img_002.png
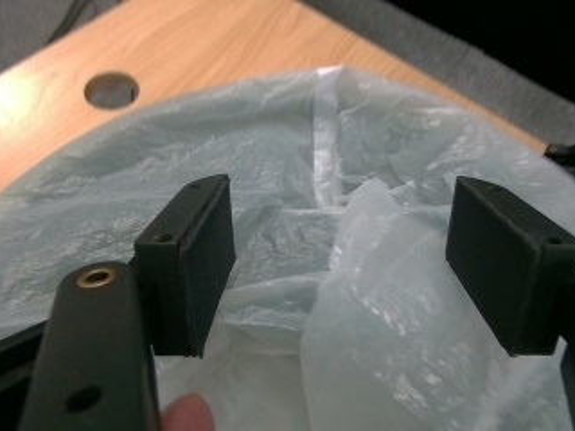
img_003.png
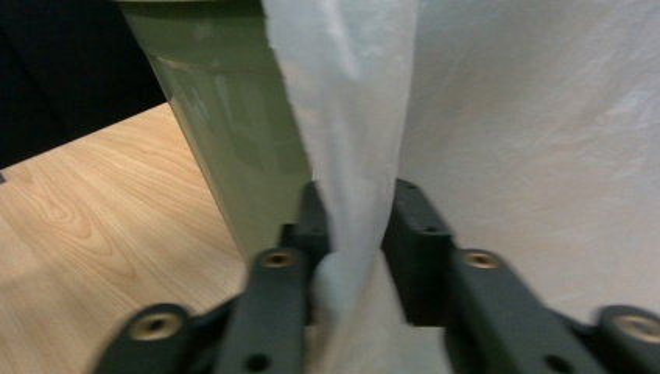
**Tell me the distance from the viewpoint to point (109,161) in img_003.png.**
~40.7 cm

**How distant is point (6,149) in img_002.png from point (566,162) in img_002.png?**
~45.9 cm

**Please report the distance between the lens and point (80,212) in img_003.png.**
~32.9 cm

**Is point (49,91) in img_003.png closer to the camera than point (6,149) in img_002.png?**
nope

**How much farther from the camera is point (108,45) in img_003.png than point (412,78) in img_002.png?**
61.1 cm

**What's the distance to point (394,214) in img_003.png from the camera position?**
~8.7 cm

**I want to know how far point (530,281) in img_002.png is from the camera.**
~7.1 cm

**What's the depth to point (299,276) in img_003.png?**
~6.6 cm

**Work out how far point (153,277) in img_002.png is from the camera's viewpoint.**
~7.7 cm

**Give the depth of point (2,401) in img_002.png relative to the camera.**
~6.6 cm

